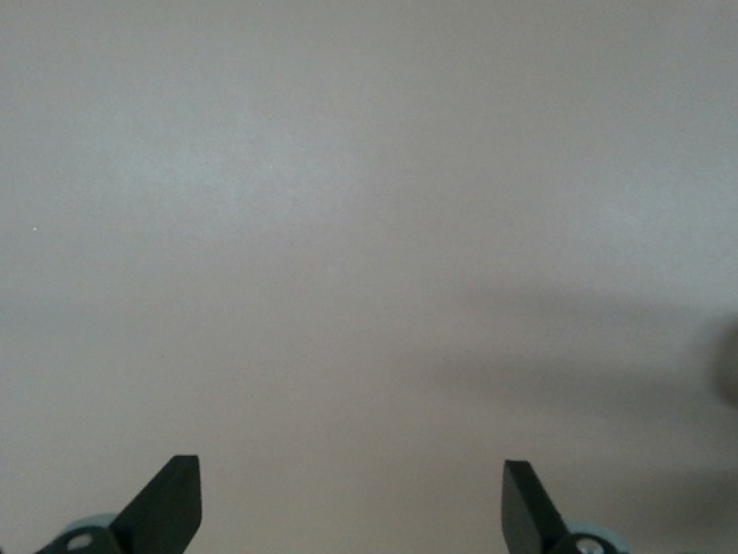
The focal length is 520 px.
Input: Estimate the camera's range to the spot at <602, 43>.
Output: About 55.4 cm
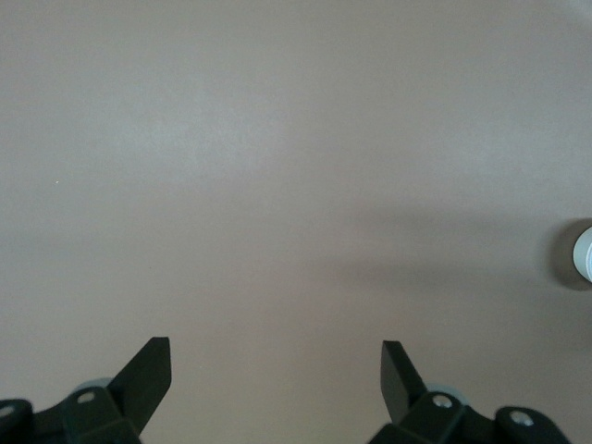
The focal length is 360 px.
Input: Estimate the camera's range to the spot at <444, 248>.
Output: About 58.4 cm
